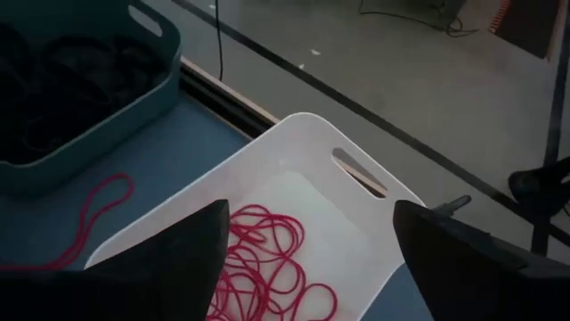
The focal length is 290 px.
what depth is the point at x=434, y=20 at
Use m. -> 2.19
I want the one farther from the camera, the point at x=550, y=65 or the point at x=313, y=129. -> point at x=550, y=65
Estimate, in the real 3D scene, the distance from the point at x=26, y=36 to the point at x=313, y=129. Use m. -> 0.28
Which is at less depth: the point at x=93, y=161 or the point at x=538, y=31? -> point at x=93, y=161
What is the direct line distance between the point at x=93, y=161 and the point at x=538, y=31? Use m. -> 3.35
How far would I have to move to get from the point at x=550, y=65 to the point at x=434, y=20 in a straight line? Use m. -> 0.95
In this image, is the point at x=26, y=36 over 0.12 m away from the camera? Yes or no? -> yes
